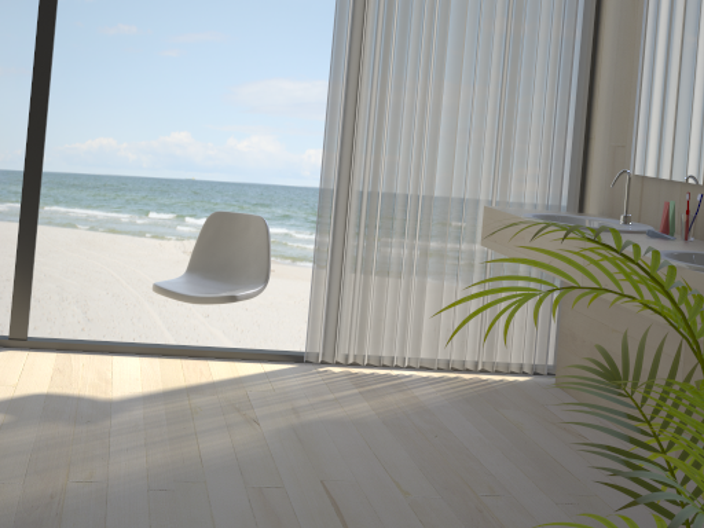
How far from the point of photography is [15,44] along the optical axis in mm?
14822

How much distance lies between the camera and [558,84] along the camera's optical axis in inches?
217

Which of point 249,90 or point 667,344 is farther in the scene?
point 249,90

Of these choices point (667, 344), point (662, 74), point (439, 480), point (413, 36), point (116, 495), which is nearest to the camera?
point (116, 495)

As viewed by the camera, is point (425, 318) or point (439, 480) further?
point (425, 318)

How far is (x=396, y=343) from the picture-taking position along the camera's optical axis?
550 cm

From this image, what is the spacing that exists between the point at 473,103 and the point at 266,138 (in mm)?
10247

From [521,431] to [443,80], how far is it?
5.18 feet

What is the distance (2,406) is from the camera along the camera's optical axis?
4351 millimetres

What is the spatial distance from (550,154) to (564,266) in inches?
46.6

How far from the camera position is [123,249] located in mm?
15503

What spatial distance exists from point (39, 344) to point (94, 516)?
81.9 inches

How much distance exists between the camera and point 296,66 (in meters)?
15.4

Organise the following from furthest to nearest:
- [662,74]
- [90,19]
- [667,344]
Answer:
[90,19] > [662,74] > [667,344]

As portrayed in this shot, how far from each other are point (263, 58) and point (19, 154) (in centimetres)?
327

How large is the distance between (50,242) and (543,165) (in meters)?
10.8

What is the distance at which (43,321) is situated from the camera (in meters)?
15.4

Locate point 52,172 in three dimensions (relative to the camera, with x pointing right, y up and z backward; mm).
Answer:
(-3745, 1141, -15175)

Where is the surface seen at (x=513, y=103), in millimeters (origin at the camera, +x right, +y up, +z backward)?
(725, 716, -5425)

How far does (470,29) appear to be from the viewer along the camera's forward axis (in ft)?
17.6

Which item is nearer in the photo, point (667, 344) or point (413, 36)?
point (667, 344)

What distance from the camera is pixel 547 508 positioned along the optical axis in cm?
379

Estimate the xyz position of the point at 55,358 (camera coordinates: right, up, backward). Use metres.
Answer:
(-1.24, -0.39, -5.18)
